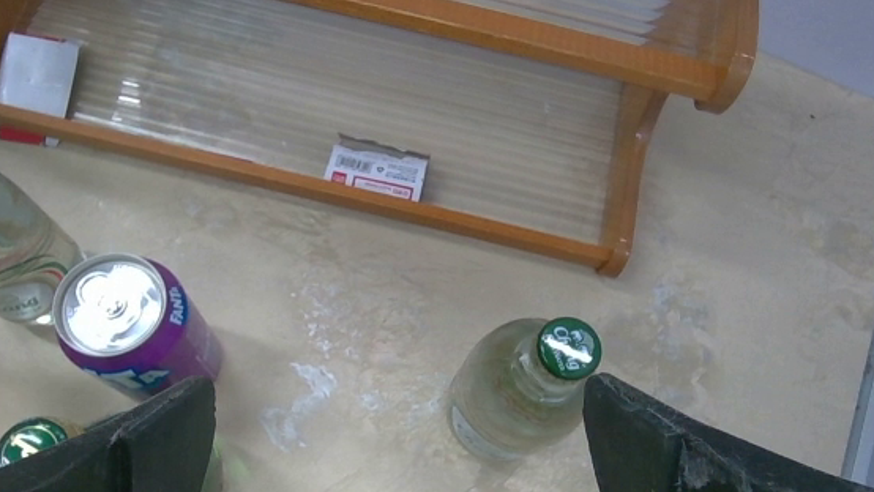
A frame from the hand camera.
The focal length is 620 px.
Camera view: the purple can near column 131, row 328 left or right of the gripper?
Left.
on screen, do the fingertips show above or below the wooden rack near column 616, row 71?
Below.
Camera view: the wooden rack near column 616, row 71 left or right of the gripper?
Right.
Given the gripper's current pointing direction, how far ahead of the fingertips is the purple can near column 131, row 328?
10.4 cm.
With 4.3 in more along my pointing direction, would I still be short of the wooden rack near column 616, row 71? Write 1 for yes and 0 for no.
1
